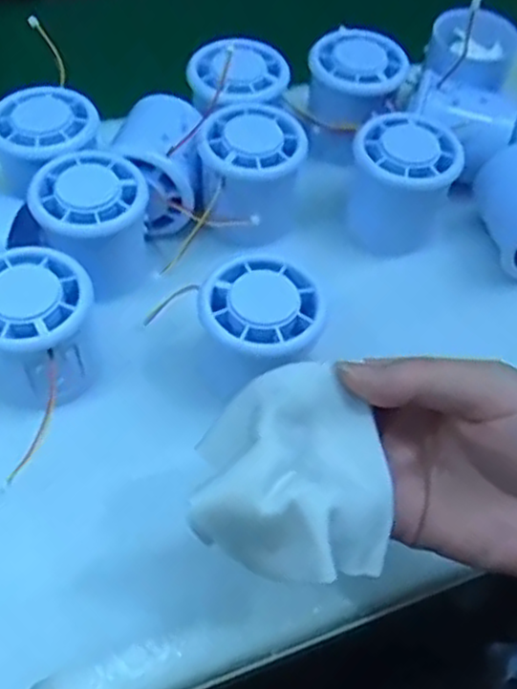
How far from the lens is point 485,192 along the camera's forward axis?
42.6 centimetres

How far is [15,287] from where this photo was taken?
31.8 cm

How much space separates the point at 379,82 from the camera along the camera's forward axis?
0.423 meters

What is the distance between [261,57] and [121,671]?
326mm

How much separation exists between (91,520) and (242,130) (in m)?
0.212

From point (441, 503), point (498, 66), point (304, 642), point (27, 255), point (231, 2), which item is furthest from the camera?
point (231, 2)

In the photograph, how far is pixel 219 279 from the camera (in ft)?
1.082

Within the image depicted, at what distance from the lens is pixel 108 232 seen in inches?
13.80

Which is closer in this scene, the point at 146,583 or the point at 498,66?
the point at 146,583

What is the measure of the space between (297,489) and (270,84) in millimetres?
271

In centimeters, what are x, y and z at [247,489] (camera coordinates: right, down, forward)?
(-0.3, 4.3, 21.6)

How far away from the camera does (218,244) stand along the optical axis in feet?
1.357

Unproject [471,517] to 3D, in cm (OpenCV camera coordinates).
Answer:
(7.3, 5.9, 25.2)

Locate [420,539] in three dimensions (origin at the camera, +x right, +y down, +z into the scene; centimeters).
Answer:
(5.8, 7.0, 26.4)

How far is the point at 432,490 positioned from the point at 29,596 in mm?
170

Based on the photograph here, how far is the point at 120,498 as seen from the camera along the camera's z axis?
12.93 inches

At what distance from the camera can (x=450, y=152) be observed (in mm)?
390

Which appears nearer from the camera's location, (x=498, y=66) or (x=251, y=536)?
(x=251, y=536)

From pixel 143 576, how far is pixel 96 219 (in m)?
0.165

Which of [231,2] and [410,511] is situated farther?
[231,2]

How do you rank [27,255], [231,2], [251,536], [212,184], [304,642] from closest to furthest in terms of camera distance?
[251,536] → [304,642] → [27,255] → [212,184] → [231,2]

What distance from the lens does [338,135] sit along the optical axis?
0.438 meters

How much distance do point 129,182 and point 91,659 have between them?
218 mm
